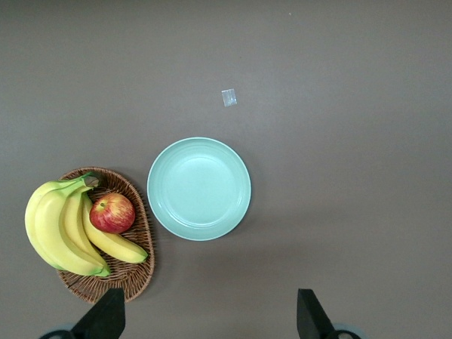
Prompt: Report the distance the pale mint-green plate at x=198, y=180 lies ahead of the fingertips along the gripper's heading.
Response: 40.8 cm ahead.

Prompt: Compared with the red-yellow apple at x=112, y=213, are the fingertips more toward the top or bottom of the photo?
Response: The fingertips are closer to the bottom edge than the red-yellow apple at x=112, y=213.

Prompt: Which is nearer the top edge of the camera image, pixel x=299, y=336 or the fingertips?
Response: The fingertips are closer to the top edge than pixel x=299, y=336.

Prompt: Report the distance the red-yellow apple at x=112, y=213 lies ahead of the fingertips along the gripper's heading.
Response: 35.3 cm ahead.

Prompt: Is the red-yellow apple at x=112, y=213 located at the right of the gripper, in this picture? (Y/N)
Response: N

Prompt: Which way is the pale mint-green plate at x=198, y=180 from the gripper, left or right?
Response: Hmm, left.

